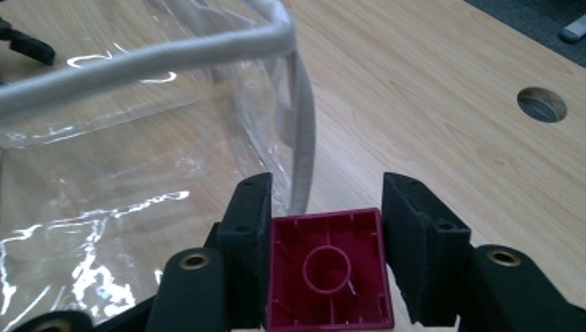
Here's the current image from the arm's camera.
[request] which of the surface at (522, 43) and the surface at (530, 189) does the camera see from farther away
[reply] The surface at (522, 43).
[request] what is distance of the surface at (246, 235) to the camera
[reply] 71 mm.
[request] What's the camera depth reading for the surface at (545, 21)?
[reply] 1423 mm.
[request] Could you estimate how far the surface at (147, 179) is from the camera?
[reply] 314 mm.
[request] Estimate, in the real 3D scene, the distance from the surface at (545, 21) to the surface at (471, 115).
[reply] 1480 mm.
